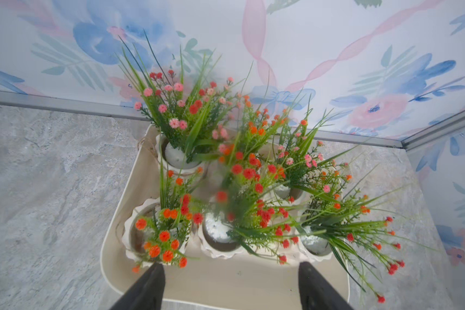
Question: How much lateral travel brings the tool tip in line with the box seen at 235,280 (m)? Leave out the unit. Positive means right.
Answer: 0.006

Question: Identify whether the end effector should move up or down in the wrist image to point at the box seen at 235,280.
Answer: down

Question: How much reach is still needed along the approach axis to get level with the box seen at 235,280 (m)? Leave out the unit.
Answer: 0.136

